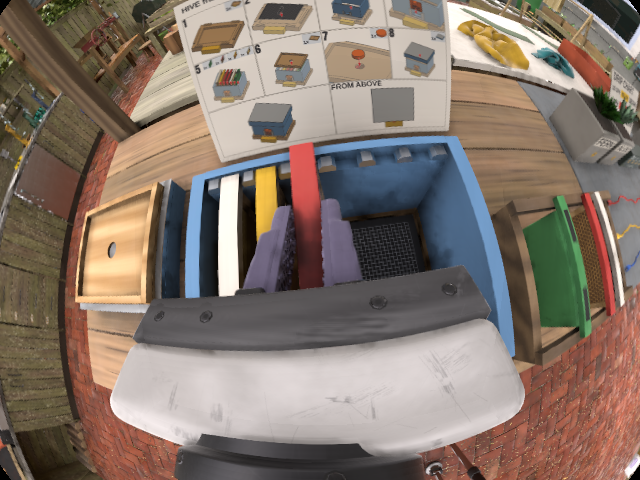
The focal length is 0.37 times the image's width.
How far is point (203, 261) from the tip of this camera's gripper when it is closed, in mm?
98

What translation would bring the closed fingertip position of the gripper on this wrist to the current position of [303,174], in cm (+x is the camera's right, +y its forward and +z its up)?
(-0.4, 0.5, 2.9)

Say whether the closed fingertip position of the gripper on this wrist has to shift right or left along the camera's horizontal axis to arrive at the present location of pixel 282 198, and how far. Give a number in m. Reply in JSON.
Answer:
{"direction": "left", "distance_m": 0.026}

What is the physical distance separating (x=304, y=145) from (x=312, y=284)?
0.101 meters

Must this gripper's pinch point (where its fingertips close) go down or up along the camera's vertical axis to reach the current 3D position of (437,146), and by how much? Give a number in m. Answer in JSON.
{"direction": "up", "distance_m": 0.068}

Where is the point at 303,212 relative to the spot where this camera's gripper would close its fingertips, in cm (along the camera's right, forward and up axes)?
(-0.3, -0.4, 0.2)

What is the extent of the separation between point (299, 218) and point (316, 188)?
0.023m

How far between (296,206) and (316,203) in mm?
13

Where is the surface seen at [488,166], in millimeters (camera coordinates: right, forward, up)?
(302, 334, 132)

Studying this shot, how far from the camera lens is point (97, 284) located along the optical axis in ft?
0.971

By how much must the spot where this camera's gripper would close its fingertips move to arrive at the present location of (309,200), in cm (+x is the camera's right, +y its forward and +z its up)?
(0.0, -0.2, 1.0)

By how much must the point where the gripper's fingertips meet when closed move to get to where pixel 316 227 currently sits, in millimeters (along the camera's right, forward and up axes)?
(5, -9, -8)

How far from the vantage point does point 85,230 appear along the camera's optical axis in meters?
0.324

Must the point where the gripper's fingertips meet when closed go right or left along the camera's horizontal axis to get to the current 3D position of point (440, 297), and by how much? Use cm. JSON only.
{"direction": "right", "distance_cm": 3.9}

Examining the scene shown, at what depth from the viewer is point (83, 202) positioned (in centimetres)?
160.0

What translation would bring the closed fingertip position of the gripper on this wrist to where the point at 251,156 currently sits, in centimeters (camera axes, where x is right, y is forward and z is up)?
(-11.4, 23.5, 13.2)

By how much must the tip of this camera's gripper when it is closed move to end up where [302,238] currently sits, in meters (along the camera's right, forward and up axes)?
(-0.003, -0.010, -0.015)

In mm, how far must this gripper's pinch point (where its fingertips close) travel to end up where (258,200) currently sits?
55

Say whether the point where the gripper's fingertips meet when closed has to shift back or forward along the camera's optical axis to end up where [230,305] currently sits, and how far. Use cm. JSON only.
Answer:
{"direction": "back", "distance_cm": 8.6}

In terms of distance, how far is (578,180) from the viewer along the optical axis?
302 mm
